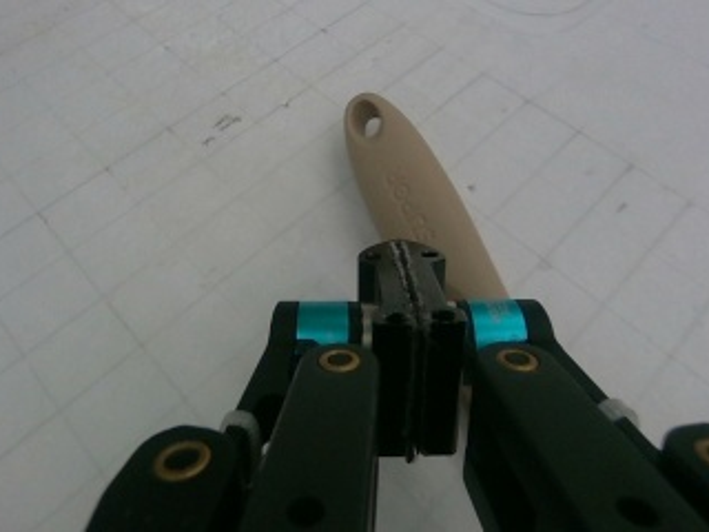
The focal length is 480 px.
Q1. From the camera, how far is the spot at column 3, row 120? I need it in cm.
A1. It's about 16.3cm away.

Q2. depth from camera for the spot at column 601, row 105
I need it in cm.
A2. The camera is 16.3cm from the spot at column 601, row 105.

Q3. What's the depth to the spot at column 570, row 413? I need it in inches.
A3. 2.1in, roughly.

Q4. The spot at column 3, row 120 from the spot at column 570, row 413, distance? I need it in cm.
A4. Just about 19.3cm.

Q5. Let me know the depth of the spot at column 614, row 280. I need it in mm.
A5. 132mm or so.

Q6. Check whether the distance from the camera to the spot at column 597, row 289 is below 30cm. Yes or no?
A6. Yes

